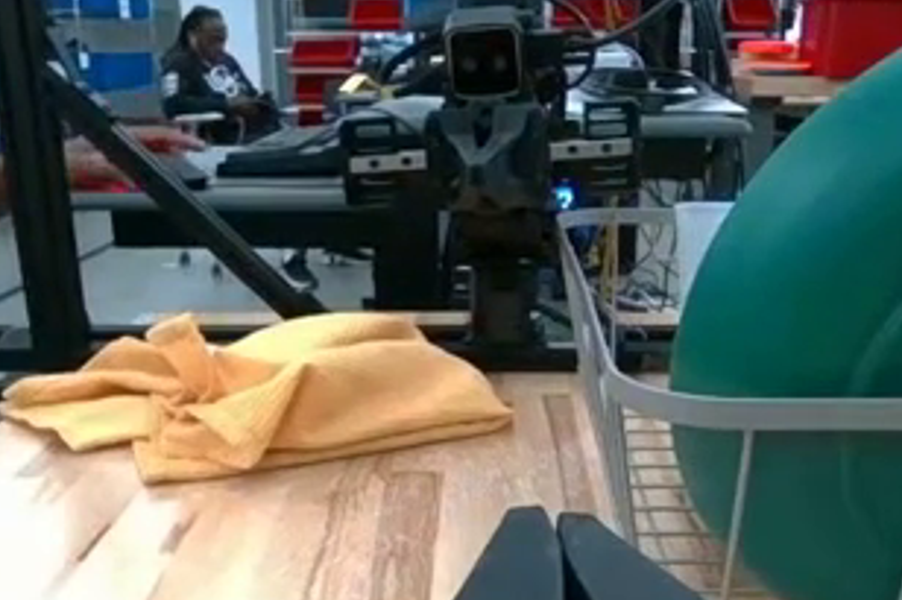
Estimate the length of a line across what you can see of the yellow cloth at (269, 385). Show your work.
True size ~ 30.6 cm
Opposite edges: (21, 423), (455, 358)
Apparent size = sqrt((455 - 21)**2 + (423 - 358)**2) = 439 px
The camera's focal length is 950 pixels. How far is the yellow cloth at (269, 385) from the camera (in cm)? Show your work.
Depth = focal length * true size / apparent size = 950 * 30.6 / 439 = 66.2 cm
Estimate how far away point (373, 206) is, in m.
0.598
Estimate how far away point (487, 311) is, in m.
0.777
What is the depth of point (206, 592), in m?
0.461
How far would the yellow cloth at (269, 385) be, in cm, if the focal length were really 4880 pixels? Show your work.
Depth = focal length * true size / apparent size = 4880 * 30.6 / 439 = 340.2 cm
